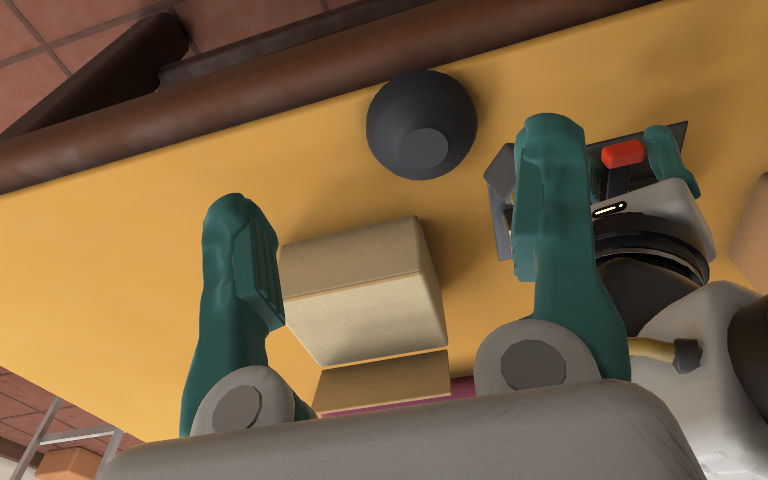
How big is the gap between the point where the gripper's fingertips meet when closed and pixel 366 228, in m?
0.299

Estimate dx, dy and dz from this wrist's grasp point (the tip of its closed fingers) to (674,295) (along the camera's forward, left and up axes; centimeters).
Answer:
(6.4, -12.9, -4.1)

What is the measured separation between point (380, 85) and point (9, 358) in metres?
0.655

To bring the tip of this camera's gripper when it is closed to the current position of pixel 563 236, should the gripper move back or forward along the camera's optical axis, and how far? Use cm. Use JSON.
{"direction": "back", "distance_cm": 4.2}

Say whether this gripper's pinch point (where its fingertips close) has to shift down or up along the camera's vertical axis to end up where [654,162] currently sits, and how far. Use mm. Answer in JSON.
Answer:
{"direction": "up", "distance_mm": 33}

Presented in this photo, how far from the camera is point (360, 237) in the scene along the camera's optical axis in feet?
1.356

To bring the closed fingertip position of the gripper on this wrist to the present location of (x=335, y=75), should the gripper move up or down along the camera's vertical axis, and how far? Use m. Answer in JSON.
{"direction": "up", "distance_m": 0.114}

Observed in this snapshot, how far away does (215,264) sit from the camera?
0.107 metres

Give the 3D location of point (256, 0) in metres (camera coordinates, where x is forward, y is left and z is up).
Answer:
(1.006, 0.307, 0.577)

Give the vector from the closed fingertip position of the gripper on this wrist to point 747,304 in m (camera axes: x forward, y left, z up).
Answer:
(0.003, -0.109, -0.035)

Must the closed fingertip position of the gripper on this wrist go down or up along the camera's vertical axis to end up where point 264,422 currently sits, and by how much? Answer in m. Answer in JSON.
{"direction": "down", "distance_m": 0.046}

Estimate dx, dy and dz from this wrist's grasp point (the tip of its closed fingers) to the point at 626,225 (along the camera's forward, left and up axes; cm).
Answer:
(8.7, -12.1, -0.9)

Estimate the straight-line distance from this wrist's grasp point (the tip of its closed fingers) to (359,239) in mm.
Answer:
291

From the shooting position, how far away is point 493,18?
0.999ft

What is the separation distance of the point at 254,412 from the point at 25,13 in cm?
139.8

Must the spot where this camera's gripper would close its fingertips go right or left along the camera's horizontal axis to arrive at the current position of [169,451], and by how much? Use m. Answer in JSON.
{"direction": "left", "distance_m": 0.028}

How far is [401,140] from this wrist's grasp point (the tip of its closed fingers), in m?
0.200

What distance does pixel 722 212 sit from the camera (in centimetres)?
41.9

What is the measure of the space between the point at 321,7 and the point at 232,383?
1.121 metres

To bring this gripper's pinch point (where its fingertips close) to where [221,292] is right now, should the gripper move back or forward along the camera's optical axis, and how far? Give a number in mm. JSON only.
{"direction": "back", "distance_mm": 25}
